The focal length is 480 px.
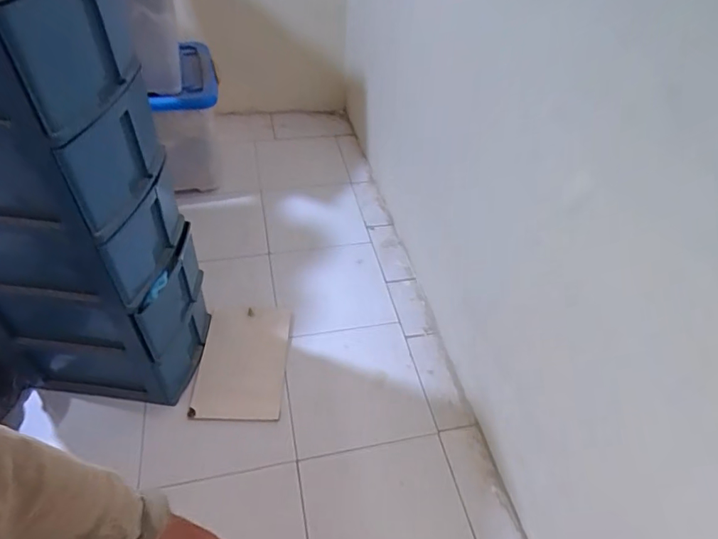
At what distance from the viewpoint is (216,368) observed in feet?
4.773

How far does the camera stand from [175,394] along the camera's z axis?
1354 mm

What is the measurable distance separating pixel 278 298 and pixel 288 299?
5.4 cm

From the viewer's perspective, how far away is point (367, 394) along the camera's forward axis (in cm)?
140.4

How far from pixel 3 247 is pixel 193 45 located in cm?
131.6

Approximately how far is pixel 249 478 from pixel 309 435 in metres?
0.187

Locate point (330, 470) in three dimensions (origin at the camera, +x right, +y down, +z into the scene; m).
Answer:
(-0.075, 0.526, 1.257)

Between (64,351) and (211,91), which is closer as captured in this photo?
(64,351)

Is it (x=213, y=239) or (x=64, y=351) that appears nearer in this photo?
(x=64, y=351)

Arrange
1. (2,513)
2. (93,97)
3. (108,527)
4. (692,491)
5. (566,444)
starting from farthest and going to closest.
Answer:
(566,444)
(692,491)
(93,97)
(108,527)
(2,513)

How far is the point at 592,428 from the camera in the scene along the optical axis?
3.800 feet

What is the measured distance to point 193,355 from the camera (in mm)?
1466

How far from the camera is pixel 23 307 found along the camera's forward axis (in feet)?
3.691

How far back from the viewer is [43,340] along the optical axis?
1.237 metres

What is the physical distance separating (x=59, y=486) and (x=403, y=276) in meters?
1.450

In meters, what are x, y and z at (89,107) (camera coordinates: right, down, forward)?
(-0.494, -0.296, 0.879)

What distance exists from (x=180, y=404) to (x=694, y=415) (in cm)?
128.3

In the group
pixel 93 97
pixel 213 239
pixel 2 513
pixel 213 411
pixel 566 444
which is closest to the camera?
pixel 2 513

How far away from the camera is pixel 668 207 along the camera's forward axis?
3.427 feet

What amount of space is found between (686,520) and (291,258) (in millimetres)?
1402

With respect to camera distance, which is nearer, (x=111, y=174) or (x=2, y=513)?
(x=2, y=513)

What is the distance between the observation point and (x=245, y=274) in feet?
6.021

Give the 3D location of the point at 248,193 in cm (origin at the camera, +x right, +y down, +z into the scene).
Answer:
(-46.6, -32.2, 202.4)
